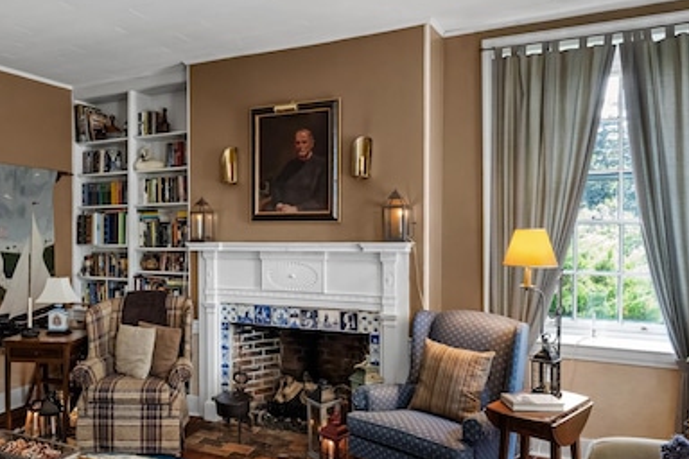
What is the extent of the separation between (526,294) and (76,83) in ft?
13.5

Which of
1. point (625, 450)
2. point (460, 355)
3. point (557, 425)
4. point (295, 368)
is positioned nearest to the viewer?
point (625, 450)

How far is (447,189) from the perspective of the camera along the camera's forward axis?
4.24 m

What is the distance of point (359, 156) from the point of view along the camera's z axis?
4027mm

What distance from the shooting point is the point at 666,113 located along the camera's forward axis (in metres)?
3.72

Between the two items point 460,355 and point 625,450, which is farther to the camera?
point 460,355

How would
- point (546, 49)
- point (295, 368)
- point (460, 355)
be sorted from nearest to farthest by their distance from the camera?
point (460, 355), point (546, 49), point (295, 368)

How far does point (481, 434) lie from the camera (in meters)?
2.89

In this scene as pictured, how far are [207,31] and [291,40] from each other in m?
0.60

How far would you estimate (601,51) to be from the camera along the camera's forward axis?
385 centimetres

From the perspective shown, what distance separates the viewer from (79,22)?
3.66 metres

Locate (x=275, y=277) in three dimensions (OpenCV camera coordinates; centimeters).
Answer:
(-52, 35, 433)

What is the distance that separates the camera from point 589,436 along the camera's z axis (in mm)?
3888

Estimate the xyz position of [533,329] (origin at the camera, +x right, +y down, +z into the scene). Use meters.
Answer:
(1.17, 0.63, 3.95)

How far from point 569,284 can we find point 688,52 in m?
1.49

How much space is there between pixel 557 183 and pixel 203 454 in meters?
2.84

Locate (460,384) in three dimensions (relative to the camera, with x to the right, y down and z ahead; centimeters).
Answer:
(60, 83, 327)

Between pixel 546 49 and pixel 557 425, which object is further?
pixel 546 49

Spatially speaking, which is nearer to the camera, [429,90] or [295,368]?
[429,90]

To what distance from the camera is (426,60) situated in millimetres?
3945

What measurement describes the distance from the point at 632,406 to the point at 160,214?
3686mm

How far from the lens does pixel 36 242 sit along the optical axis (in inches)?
187

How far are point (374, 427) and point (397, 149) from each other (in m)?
1.79
